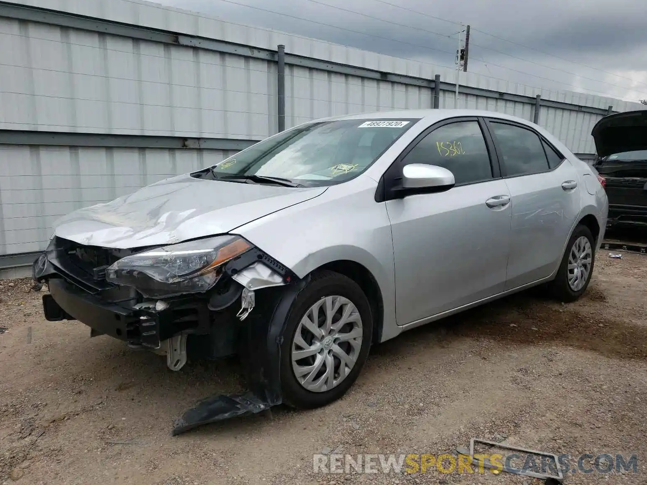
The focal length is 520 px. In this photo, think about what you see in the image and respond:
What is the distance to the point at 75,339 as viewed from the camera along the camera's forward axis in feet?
12.9

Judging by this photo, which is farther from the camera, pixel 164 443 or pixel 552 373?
pixel 552 373

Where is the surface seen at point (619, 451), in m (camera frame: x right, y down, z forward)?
(1.43, 1.01, 2.52)

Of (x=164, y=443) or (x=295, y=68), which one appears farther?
(x=295, y=68)

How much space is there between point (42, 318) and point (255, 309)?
9.21 ft

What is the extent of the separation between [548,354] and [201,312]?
257 cm

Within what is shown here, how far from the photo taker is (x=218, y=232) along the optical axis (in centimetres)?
249

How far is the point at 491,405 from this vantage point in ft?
9.71

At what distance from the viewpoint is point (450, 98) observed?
9852 millimetres

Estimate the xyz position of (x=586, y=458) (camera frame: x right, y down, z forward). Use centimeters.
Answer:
(123, 102, 245)

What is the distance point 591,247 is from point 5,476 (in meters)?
4.82

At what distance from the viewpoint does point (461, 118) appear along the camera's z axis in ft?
12.5

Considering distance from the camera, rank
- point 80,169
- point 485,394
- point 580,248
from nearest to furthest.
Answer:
1. point 485,394
2. point 580,248
3. point 80,169

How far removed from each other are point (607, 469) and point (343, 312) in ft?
4.71

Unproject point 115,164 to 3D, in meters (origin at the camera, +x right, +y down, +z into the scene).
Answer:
(-2.32, -0.87, 5.82)

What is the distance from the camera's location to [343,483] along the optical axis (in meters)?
2.28

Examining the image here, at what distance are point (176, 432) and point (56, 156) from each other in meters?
3.95

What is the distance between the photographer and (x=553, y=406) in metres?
2.94

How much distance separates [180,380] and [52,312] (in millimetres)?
840

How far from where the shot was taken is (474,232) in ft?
11.6

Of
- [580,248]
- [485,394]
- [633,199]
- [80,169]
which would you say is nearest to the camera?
[485,394]

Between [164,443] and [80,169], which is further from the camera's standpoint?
[80,169]

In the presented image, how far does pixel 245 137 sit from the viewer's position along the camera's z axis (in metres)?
6.80
